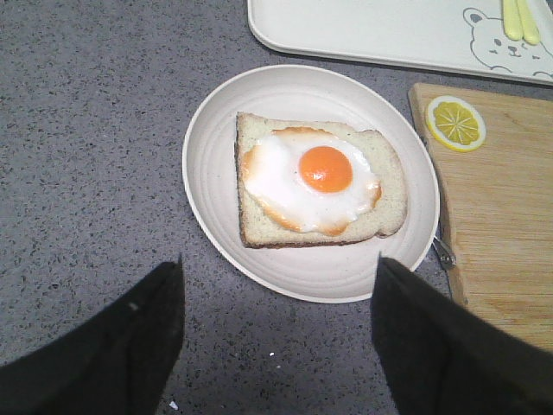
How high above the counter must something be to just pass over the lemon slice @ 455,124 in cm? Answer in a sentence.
Its top is 1.8 centimetres up.
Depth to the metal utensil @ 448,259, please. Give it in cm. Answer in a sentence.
I'd say 32.9 centimetres.
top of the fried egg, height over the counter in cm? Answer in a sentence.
It reaches 2.9 centimetres.
